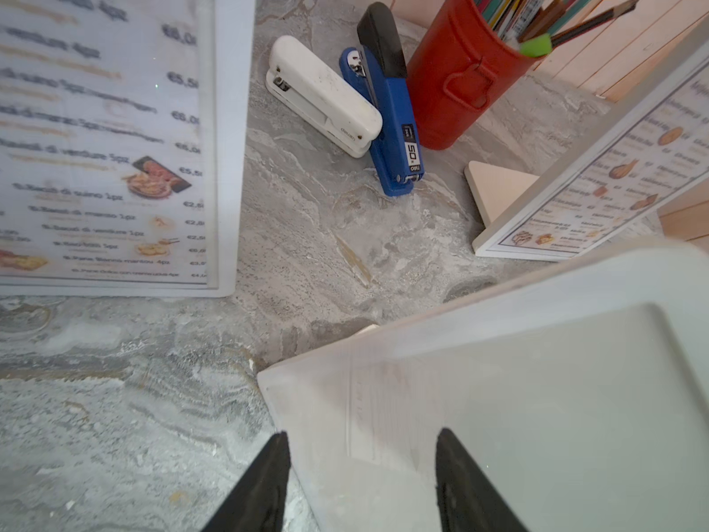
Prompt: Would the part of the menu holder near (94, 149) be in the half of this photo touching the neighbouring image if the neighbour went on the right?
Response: no

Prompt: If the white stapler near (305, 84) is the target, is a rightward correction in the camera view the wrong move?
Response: yes

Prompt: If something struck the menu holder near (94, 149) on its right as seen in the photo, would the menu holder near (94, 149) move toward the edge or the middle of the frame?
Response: the edge

